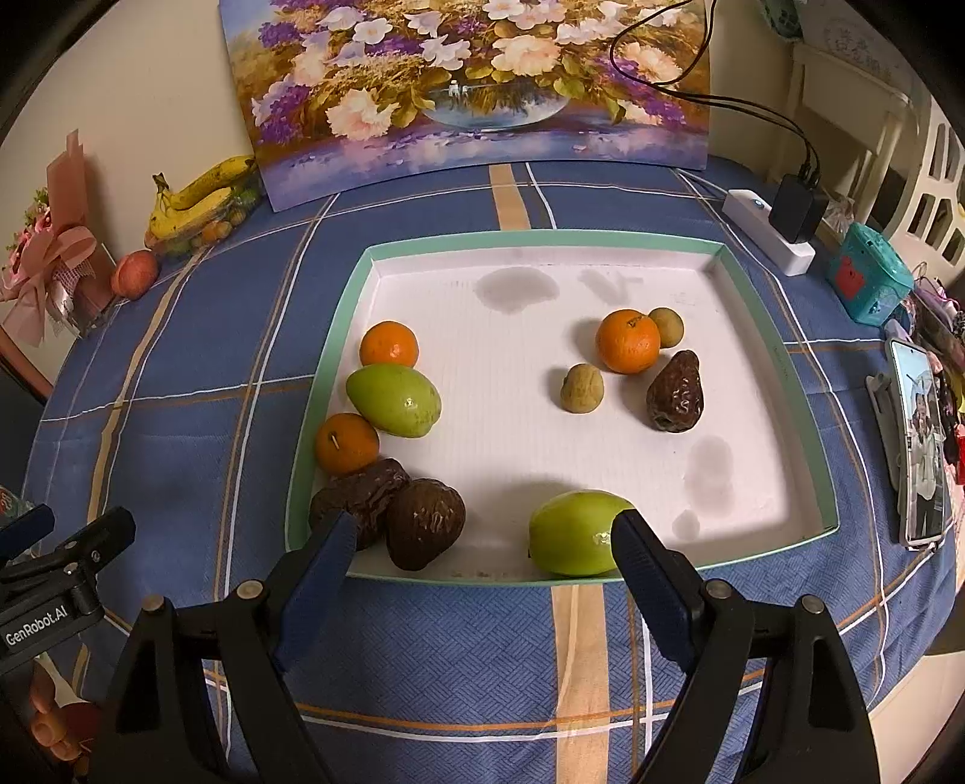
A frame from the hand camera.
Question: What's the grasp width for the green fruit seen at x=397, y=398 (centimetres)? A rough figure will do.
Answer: 5 centimetres

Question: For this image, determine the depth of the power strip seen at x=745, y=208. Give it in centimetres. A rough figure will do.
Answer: 27 centimetres

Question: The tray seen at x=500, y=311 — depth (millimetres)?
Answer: 244 millimetres

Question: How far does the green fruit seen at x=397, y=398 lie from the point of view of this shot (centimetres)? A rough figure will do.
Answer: 18 centimetres

